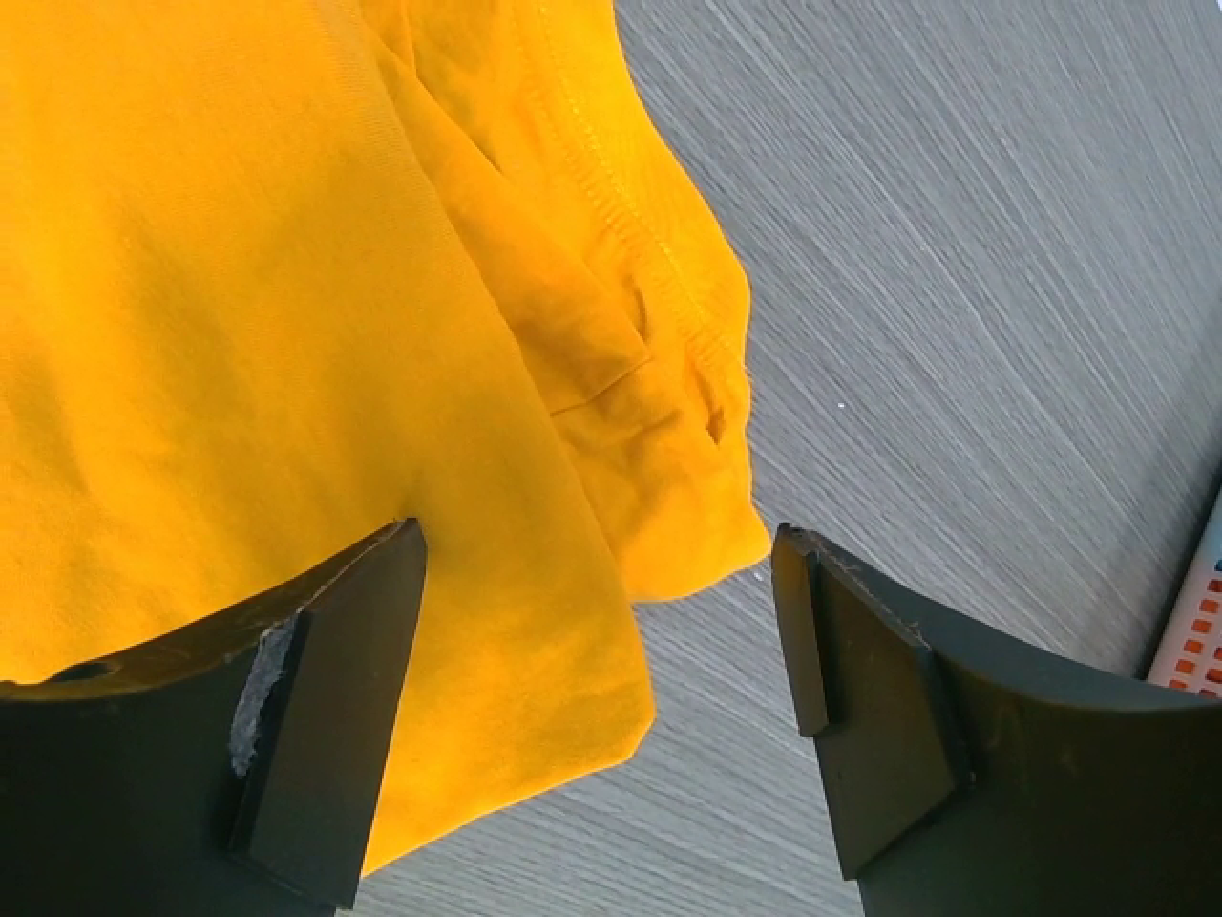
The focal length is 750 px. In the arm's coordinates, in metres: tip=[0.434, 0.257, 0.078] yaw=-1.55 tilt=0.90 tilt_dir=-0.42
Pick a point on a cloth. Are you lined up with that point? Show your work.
Cloth: pixel (354, 266)
Going straight down, the gripper lands at: (587, 542)
Offset right in the picture ≈ -0.044 m
Offset up in the picture ≈ 0.053 m
Picture right, in the arm's axes = (cos(yaw), sin(yaw)) = (cos(-1.55), sin(-1.55)) = (0.021, -1.000)
Picture up, in the arm's axes = (-sin(yaw), cos(yaw)) = (1.000, 0.021)
Move = offset right · picture right + offset up · picture up = -0.044 · (0.021, -1.000) + 0.053 · (1.000, 0.021) = (0.052, 0.045) m
Target = tip + move = (0.434, 0.257) + (0.052, 0.045) = (0.486, 0.302) m
Length of the move = √(0.052² + 0.045²) = 0.069 m
Lined up (within 0.02 m)? 0.069 ≥ 0.02, so no
